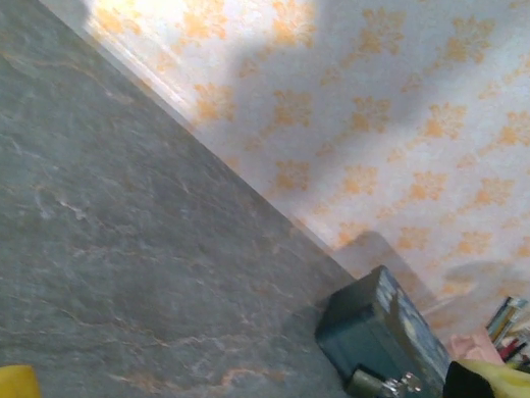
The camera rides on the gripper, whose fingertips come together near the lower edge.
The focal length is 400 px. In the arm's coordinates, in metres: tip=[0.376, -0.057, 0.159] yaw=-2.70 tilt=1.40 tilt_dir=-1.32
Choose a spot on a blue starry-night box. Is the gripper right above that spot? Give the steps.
Blue starry-night box: pixel (396, 340)
Spot straight below the gripper: below the image
Offset right in the image ≈ 0.284 m
Offset up in the image ≈ 0.183 m
Image right, in the arm's axes = (cos(yaw), sin(yaw)) = (cos(-2.70), sin(-2.70)) = (-0.904, -0.427)
Image up, in the arm's axes = (-sin(yaw), cos(yaw)) = (0.427, -0.904)
Move = offset right × image right + offset up × image up = 0.284 × (-0.904, -0.427) + 0.183 × (0.427, -0.904) = (-0.179, -0.287) m
Target = tip + move = (0.376, -0.057) + (-0.179, -0.287) = (0.197, -0.344) m
Distance to move = √((-0.179)² + (-0.287)²) = 0.338 m
Lined up (within 0.02 m)? 0.338 ≥ 0.02, so no
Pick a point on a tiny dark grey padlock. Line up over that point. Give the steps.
Tiny dark grey padlock: pixel (373, 387)
Spot straight below the gripper: below the image
Offset right in the image ≈ 0.306 m
Offset up in the image ≈ 0.160 m
Image right, in the arm's axes = (cos(yaw), sin(yaw)) = (cos(-2.70), sin(-2.70)) = (-0.904, -0.427)
Image up, in the arm's axes = (-sin(yaw), cos(yaw)) = (0.427, -0.904)
Move = offset right × image right + offset up × image up = 0.306 × (-0.904, -0.427) + 0.160 × (0.427, -0.904) = (-0.208, -0.275) m
Target = tip + move = (0.376, -0.057) + (-0.208, -0.275) = (0.168, -0.332) m
Distance to move = √((-0.208)² + (-0.275)²) = 0.345 m
Lined up to begin with (within 0.02 m)? 0.345 ≥ 0.02, so no
